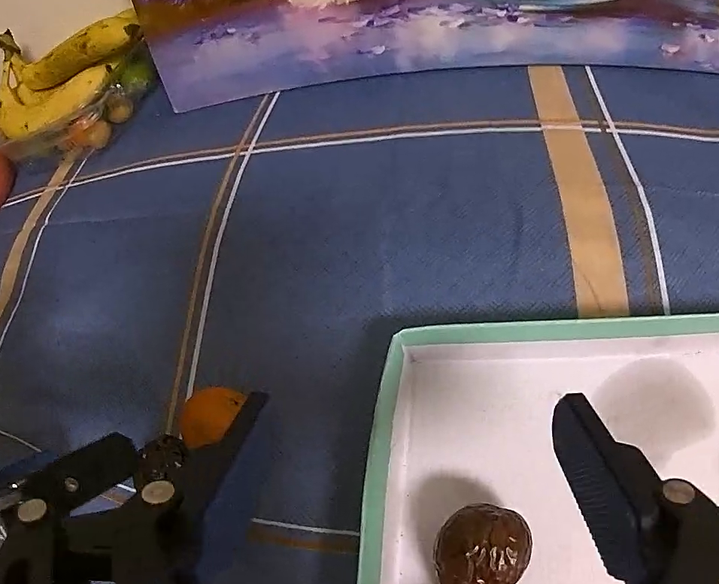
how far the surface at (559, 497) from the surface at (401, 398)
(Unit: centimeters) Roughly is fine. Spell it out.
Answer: eight centimetres
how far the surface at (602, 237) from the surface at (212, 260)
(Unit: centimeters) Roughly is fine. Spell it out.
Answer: twenty-one centimetres
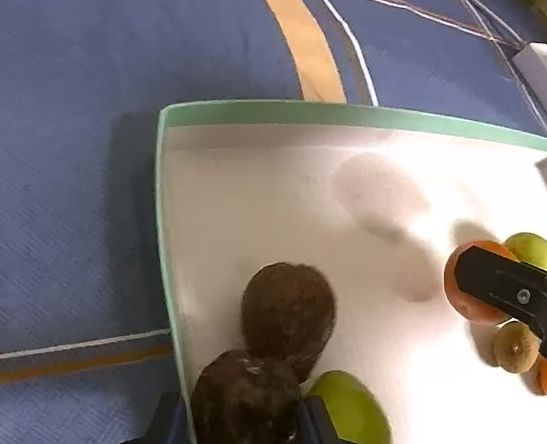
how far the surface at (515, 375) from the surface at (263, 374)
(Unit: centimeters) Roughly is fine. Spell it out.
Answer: sixteen centimetres
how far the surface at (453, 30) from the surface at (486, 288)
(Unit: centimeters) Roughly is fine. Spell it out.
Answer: twenty-seven centimetres
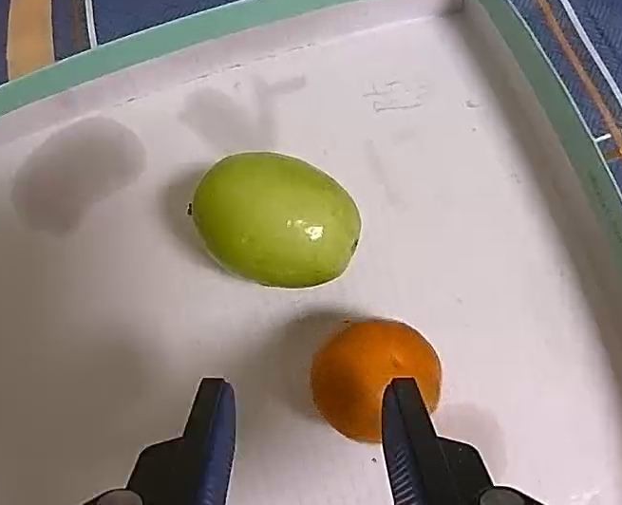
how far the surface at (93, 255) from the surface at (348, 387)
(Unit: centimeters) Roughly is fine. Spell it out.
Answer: eleven centimetres
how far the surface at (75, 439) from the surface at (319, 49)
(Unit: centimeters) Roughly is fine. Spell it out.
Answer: seventeen centimetres
